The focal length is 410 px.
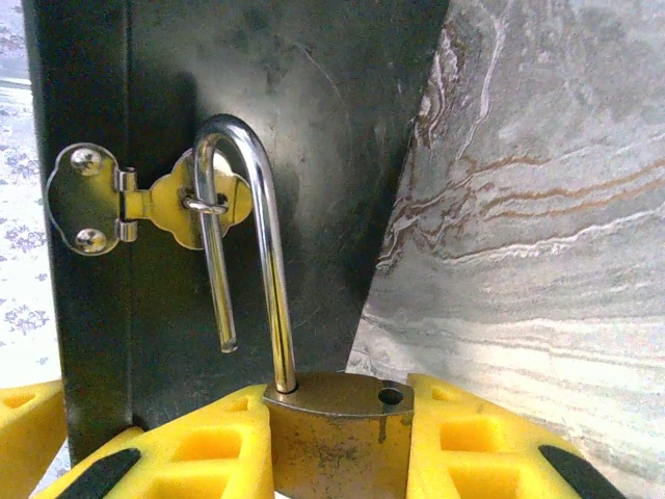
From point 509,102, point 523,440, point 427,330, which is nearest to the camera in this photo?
point 523,440

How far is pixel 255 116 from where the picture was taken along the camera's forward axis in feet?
0.288

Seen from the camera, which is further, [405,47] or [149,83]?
[405,47]

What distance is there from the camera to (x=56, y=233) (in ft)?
0.244

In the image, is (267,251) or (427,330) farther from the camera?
(427,330)

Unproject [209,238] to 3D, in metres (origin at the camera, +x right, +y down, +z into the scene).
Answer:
(-0.028, -0.002, 0.090)

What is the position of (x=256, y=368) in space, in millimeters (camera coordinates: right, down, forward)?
(-23, 36, 121)

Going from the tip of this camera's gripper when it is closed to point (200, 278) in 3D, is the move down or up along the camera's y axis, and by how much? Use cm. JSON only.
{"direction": "up", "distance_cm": 2.9}

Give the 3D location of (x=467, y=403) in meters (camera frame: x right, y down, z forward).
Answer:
(0.025, 0.030, 0.078)

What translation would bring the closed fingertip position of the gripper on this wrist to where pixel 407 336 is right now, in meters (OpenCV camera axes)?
(0.020, -0.010, 0.024)

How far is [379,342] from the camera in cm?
12.9

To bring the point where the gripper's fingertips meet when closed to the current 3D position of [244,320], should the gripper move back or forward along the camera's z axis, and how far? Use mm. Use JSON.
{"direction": "forward", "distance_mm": 19}

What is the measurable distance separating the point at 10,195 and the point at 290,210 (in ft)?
2.138

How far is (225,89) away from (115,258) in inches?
1.63

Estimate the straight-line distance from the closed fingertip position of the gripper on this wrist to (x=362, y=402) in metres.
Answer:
0.016

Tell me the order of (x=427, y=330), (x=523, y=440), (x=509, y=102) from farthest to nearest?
1. (x=427, y=330)
2. (x=509, y=102)
3. (x=523, y=440)

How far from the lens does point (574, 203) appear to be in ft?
0.247

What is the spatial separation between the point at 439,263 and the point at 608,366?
4.4 cm

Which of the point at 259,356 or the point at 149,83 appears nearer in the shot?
the point at 149,83

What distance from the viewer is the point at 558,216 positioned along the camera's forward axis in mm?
78

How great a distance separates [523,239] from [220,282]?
2.67 inches

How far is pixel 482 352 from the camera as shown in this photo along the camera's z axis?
95mm

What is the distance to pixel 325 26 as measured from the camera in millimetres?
85

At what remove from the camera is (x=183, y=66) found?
7.4cm

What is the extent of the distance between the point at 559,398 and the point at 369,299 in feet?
0.212

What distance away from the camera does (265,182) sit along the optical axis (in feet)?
0.252

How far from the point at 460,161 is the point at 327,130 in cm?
3.3
